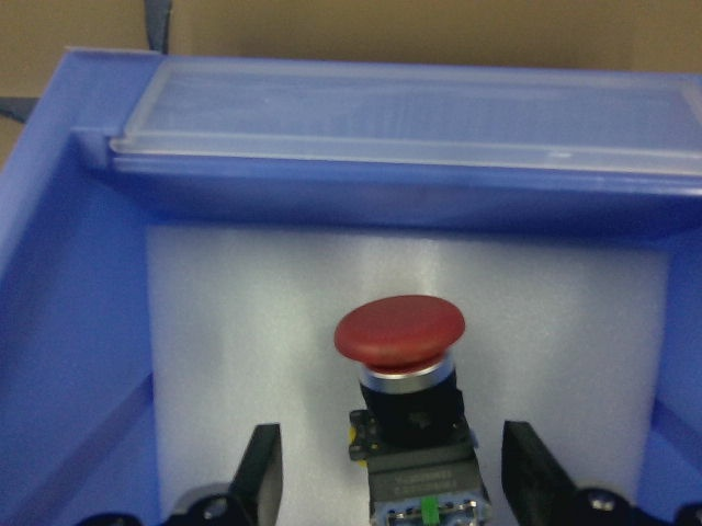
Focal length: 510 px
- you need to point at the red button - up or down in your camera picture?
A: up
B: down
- A
